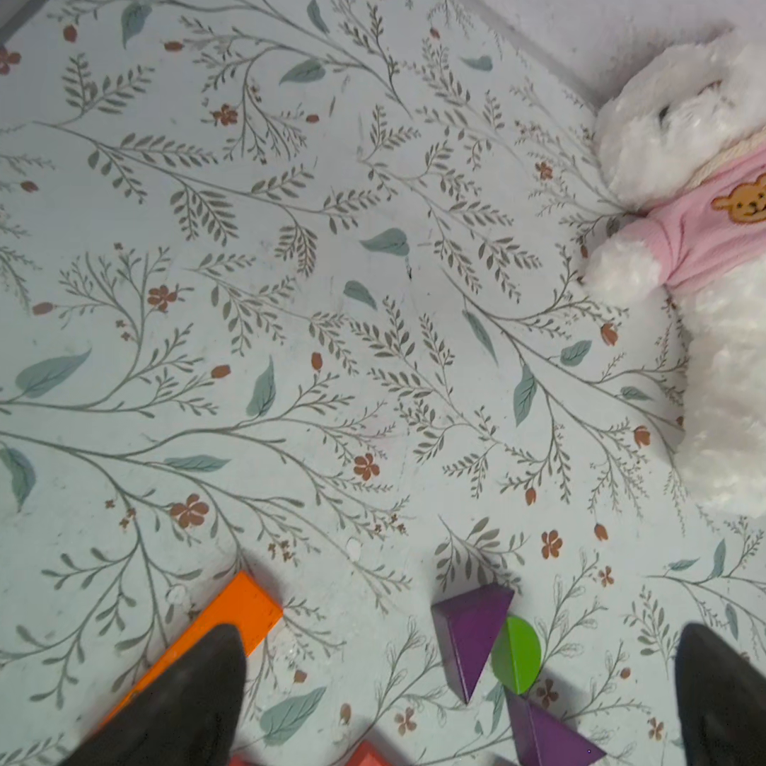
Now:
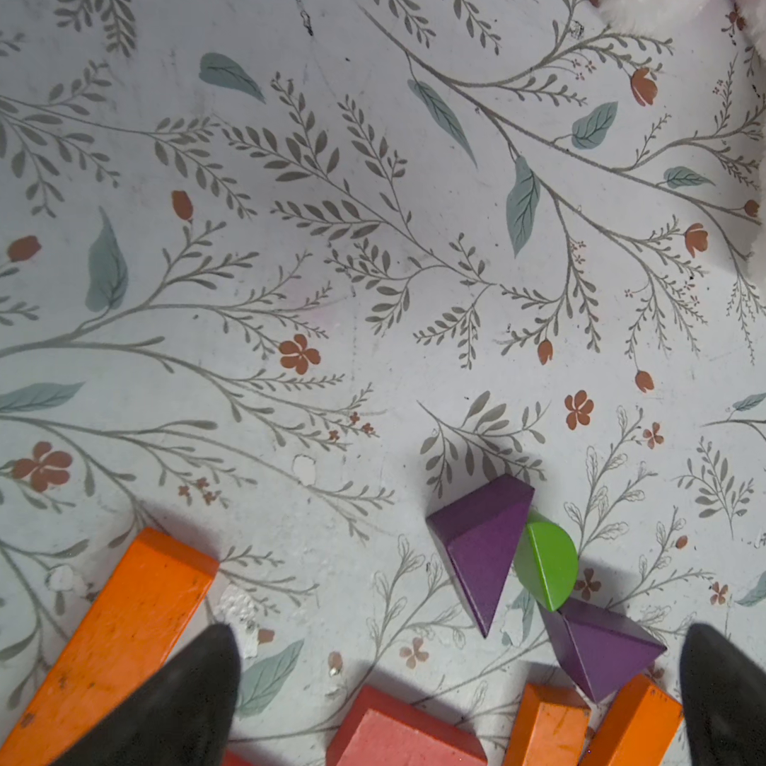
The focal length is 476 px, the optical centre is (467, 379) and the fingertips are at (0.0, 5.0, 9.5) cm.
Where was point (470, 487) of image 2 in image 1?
[466, 588]
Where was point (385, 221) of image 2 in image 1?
[436, 390]
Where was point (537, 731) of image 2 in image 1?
out of view
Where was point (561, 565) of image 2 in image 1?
[529, 660]
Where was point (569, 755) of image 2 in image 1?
out of view
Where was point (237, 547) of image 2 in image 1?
[296, 598]
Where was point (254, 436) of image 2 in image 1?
[326, 517]
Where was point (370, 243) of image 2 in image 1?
[424, 403]
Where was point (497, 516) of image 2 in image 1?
[485, 607]
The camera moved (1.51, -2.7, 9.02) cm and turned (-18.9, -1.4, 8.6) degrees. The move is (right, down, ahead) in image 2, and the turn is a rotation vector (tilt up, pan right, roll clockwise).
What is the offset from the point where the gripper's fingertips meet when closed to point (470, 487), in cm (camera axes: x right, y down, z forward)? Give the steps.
Match in image 1: (466, 588)
Lens distortion: small, but non-square pixels can throw off triangulation
Depth ≈ 20.4 cm
Right of the camera ≈ 0.1 cm
Down from the camera ≈ 4.3 cm
From the fingertips = (right, down, depth) − fingertips = (0.1, 4.3, 20.4) − (0.0, 5.0, 9.5) = (0.1, -0.7, 10.9) cm
Between the fingers? no
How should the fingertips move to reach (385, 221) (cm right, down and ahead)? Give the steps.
Match in image 1: (436, 390)
Lens distortion: small
With the camera's turn undone = (436, 390) rotated by (18.9, 1.4, -8.6) degrees = (436, 233)
Disparity in x = 436 − 385 = 51 px
Pixels from centre = 436 − 467 = -31 px
Depth = (focal length × move right − pixels from centre × move ahead) ÷ disparity = (476 × 1.51 − (-31) × 9.02) ÷ 51 = (718.76 − (-279.62)) ÷ 51 = 998.38 ÷ 51 = 19.6 cm
Right of the camera ≈ -3.4 cm
Down from the camera ≈ -6.1 cm
From the fingertips = (right, down, depth) − fingertips = (-3.4, -6.1, 19.6) − (0.0, 5.0, 9.5) = (-3.4, -11.1, 10.1) cm
Between the fingers? no
